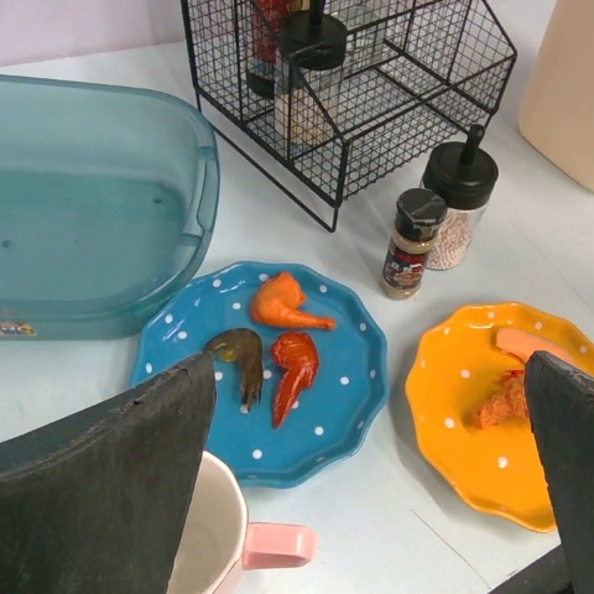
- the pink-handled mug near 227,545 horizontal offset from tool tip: 2.9 inches to the left
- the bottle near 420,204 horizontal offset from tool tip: 1.5 inches to the right
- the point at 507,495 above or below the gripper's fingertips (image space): below
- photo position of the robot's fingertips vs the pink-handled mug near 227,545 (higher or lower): higher
